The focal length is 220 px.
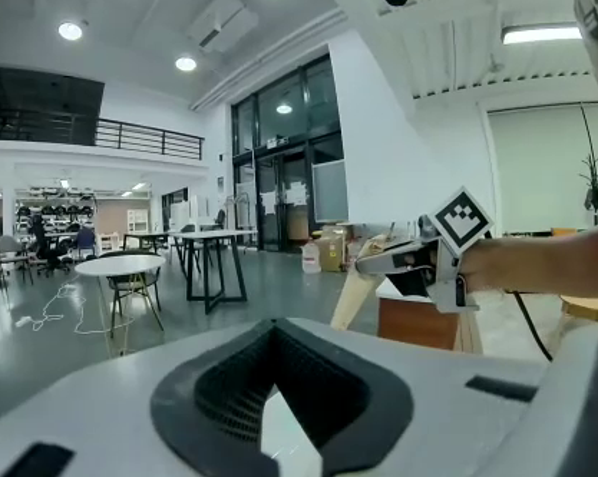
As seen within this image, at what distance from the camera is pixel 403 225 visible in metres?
2.995

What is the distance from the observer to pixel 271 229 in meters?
5.524

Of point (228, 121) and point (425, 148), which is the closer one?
point (425, 148)

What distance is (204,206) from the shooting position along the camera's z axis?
20.499ft

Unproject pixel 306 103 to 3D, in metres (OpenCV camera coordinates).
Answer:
(0.233, -3.085, 4.451)

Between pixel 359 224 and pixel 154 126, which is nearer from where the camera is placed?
pixel 359 224

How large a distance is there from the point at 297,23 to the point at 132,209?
30.447 ft

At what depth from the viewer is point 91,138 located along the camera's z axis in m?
3.615

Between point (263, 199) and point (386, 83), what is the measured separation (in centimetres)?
383.9

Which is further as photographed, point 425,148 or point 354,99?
point 354,99

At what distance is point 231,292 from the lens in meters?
2.477

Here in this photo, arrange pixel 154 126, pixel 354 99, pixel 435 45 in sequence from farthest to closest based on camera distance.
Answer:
1. pixel 154 126
2. pixel 354 99
3. pixel 435 45

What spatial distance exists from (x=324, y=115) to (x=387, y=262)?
4.857 m

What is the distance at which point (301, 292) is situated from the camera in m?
2.555

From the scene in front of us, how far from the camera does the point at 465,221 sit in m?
0.246

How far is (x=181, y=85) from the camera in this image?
5102mm

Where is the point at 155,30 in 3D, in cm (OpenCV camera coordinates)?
(-341.8, -514.4, 321.6)

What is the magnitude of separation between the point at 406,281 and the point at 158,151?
6.873m

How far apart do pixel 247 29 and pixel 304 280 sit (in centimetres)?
533.1

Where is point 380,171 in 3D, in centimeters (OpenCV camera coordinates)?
(140.1, -111.1, 350.5)

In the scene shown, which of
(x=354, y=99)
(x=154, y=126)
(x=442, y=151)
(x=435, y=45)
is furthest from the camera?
(x=154, y=126)

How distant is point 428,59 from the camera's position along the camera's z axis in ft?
6.257

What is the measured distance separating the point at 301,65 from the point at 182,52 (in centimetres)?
342.7
